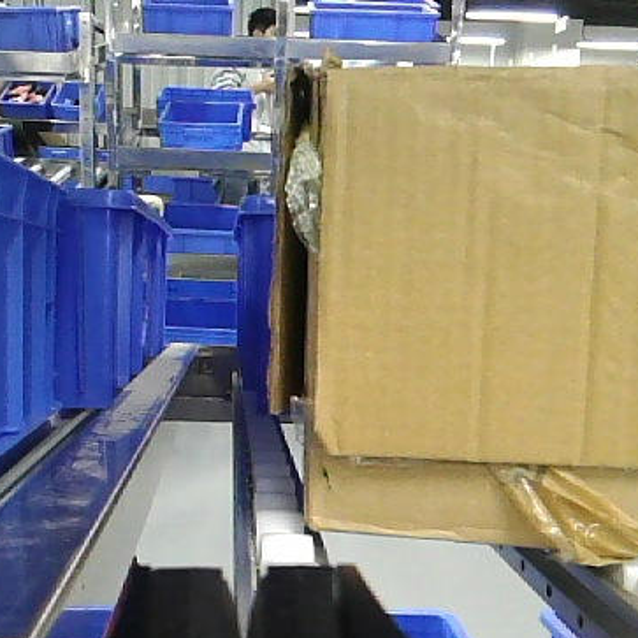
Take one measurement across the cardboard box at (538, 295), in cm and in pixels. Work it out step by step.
True size ~ 18.5 cm
Opposite edges: (538, 69), (538, 543)
Size in pixels = 543 - 69 = 474 px
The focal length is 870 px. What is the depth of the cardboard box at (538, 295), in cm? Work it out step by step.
Depth = focal length * true size / size in pixels = 870 * 18.5 / 474 = 34.0 cm
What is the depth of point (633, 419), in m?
0.337
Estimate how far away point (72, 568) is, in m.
0.285
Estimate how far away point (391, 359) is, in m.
0.345
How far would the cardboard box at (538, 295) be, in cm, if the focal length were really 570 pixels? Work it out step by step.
Depth = focal length * true size / size in pixels = 570 * 18.5 / 474 = 22.2 cm
